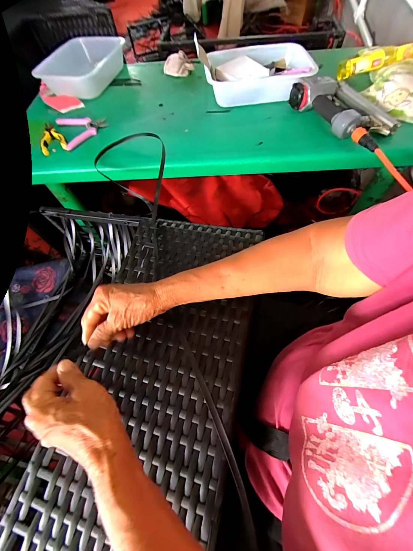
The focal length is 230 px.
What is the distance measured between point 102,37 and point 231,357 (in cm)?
109.3

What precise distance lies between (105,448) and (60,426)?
0.150 feet

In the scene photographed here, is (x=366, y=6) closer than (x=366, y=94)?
No

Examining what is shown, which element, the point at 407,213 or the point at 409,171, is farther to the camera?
the point at 409,171

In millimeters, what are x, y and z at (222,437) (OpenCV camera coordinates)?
(19, 196, 273)

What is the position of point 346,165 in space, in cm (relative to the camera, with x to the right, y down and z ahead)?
(33.9, -26.8, 54.9)

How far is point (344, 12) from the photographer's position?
1.307 metres

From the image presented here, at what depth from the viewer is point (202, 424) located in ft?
0.927

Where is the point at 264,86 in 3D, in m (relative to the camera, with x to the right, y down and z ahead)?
(0.152, -0.499, 0.595)

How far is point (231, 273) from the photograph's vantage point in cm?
28.6

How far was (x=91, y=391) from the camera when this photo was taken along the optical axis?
22.5 cm

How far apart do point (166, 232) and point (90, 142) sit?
401 mm

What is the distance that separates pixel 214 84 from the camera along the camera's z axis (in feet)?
1.920

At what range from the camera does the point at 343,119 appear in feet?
1.694

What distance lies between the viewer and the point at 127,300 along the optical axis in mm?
275

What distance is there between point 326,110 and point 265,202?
386 mm

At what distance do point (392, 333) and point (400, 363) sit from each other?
62mm

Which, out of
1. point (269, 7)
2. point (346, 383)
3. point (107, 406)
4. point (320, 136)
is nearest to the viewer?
point (346, 383)

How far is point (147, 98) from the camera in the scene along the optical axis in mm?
701

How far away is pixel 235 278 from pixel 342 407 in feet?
0.537

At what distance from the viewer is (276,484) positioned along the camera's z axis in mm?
278

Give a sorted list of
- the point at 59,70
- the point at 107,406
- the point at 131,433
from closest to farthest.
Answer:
the point at 107,406 → the point at 131,433 → the point at 59,70
